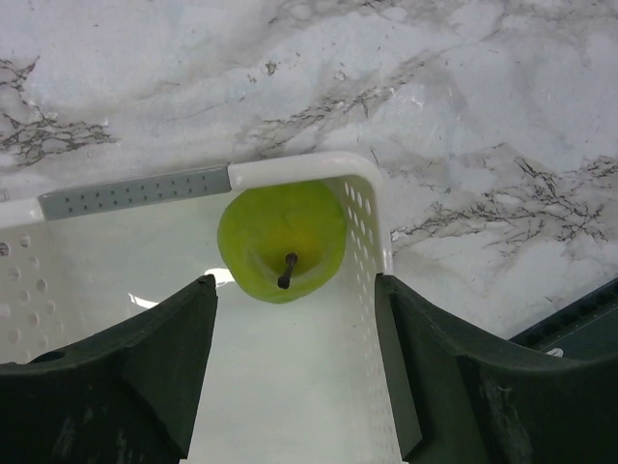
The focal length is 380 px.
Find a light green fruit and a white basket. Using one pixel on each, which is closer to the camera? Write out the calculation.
Light green fruit: at (271, 224), depth ≈ 17.6 cm
White basket: at (294, 391), depth ≈ 29.0 cm
Compare the depths: 17.6 < 29.0
Closer: light green fruit
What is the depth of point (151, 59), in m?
0.216
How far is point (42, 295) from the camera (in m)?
0.229
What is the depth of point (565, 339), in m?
0.267
